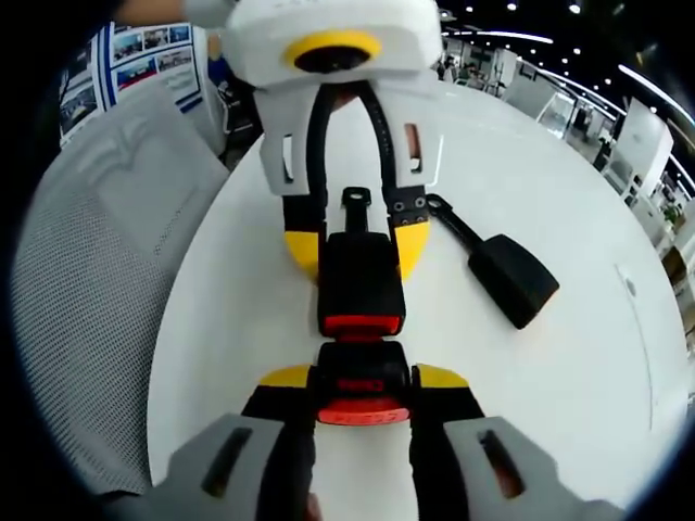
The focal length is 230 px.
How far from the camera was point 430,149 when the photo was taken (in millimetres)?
106

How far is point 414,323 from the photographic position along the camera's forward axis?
5.84 inches

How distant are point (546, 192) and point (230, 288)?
0.456 meters

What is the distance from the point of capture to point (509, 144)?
38.4cm

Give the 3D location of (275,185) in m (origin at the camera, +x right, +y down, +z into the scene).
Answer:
(-0.046, -0.046, 0.120)

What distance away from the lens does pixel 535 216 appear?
0.227m

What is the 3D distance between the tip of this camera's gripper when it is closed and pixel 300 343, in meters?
0.044

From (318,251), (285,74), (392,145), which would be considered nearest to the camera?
(285,74)

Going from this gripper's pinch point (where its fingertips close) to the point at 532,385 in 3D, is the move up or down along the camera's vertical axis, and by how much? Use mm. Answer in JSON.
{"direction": "down", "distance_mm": 27}

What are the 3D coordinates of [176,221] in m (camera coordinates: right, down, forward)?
(-0.202, -0.048, 0.197)

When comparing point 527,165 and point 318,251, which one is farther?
point 527,165

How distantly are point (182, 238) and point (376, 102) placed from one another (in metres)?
0.241

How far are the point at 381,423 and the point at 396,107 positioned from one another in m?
0.161

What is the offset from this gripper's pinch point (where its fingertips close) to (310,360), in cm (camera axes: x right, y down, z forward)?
(-3.3, -0.2, 0.8)

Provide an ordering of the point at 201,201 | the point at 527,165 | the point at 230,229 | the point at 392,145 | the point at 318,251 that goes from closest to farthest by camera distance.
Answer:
the point at 392,145 < the point at 318,251 < the point at 230,229 < the point at 201,201 < the point at 527,165

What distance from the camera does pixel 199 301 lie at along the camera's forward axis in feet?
0.507

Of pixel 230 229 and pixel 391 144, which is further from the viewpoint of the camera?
pixel 230 229

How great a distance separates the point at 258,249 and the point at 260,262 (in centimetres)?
1.5

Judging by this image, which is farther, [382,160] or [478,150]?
[478,150]

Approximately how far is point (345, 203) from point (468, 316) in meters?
0.148

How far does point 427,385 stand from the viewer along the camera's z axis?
0.084 m

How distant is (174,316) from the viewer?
0.144m

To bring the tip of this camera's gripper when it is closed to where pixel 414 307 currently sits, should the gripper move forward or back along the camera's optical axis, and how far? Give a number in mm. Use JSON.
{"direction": "forward", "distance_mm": 30}

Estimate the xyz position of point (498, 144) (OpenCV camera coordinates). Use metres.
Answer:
(0.304, -0.256, 0.371)

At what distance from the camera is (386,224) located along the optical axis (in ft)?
0.674

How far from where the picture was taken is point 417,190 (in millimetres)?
120

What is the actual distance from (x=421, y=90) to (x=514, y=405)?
0.200 m
